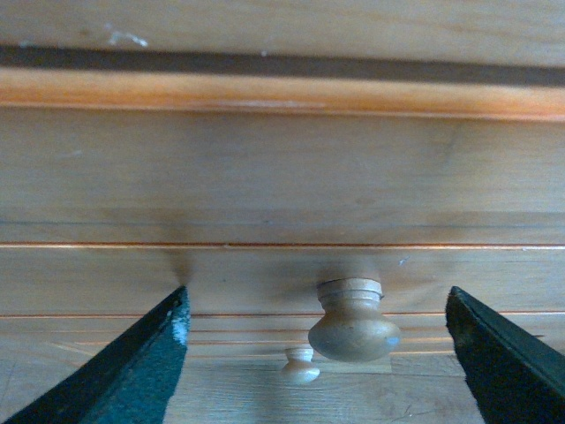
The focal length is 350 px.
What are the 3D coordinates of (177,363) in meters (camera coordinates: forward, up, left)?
(0.089, -0.037, 0.027)

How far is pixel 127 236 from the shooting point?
2.80 inches

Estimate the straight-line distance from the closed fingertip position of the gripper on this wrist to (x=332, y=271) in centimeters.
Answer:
1.3

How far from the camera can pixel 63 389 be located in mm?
62

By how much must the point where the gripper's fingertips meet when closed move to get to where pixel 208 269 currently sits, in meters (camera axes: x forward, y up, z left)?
(-0.012, 0.009, 0.027)

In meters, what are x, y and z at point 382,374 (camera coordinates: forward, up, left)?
(0.398, -0.180, -0.113)

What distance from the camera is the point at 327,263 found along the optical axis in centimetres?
8.6

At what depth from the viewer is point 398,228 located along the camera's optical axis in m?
0.07

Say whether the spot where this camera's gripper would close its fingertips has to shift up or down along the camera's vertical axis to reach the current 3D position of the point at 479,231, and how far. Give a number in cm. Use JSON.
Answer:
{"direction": "up", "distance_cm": 1.9}

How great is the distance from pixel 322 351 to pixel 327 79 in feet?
0.26

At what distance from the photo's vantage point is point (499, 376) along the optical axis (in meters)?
0.08

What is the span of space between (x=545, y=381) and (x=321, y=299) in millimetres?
53

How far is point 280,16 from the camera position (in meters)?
0.03

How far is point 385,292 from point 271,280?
3.8 cm

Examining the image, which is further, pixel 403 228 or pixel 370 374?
pixel 370 374

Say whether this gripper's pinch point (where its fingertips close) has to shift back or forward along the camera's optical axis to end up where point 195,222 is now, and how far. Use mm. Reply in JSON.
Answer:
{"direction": "back", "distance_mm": 34}

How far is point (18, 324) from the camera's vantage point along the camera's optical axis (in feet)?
0.47

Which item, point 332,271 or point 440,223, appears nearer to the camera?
point 440,223

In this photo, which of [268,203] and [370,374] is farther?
[370,374]

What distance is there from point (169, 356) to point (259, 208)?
47 mm

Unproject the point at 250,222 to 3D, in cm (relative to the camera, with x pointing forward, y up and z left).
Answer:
(6.6, -0.1, 0.6)

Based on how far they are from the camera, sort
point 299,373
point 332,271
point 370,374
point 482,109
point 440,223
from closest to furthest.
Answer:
point 482,109 < point 440,223 < point 332,271 < point 299,373 < point 370,374

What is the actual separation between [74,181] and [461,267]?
0.09m

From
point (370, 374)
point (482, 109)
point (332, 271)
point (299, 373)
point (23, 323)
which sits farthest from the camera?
point (370, 374)

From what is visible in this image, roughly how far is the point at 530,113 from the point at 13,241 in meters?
0.09

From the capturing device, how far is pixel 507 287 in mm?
107

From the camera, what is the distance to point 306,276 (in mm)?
94
